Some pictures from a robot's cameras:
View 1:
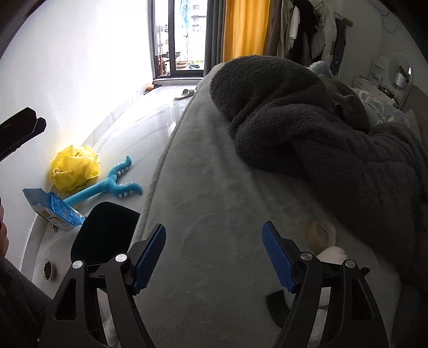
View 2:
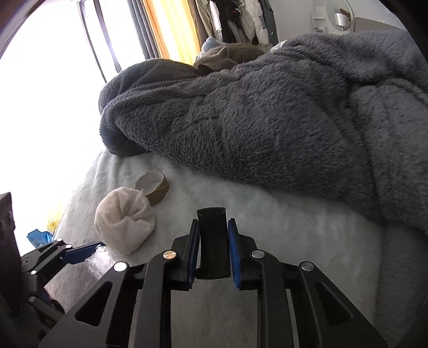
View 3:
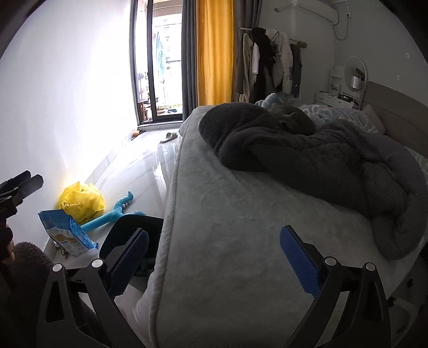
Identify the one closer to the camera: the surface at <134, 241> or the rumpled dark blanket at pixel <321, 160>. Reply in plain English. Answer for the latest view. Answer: The surface at <134, 241> is closer to the camera.
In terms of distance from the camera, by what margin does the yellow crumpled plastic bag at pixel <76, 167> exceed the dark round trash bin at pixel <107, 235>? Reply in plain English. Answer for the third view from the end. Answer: Close to 32.2 cm.
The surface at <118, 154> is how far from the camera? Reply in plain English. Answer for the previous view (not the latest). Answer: 29.8 cm or so.
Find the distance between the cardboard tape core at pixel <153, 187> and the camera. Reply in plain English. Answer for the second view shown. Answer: I'd say 20.3 cm.
